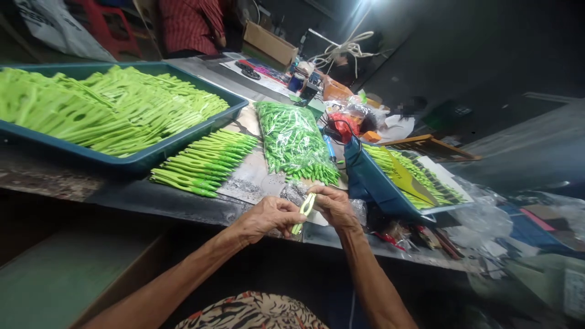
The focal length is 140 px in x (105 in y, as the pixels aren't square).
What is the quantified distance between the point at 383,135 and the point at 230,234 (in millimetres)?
1841

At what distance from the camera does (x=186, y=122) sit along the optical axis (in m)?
0.329

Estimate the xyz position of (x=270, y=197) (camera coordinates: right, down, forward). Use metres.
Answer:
(-0.028, 0.069, 0.228)

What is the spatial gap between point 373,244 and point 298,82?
3.995 ft

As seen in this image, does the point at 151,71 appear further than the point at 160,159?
Yes

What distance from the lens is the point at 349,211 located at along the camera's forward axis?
252 mm

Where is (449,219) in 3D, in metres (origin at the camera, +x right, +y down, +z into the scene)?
(0.607, 0.273, 0.543)

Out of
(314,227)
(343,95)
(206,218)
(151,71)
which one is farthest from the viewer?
(343,95)

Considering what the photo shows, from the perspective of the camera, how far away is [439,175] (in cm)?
55.4

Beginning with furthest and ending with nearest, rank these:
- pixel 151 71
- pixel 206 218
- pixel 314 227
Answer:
1. pixel 151 71
2. pixel 314 227
3. pixel 206 218

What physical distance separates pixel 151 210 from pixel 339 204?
30.9cm

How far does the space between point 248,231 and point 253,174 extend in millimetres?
212

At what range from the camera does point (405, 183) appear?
421 millimetres

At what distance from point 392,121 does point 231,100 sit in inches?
61.48

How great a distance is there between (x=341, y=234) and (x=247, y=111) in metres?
0.610

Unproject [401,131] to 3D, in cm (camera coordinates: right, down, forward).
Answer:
(103.8, -40.5, 132.8)

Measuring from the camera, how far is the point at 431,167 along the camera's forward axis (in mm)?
596

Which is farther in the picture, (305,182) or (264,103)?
(264,103)

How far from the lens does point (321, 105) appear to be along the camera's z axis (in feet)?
2.443

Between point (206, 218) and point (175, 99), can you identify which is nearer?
point (206, 218)

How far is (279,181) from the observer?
0.389 metres

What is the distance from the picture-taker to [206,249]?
0.162 metres

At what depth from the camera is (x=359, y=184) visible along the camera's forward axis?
0.437 meters
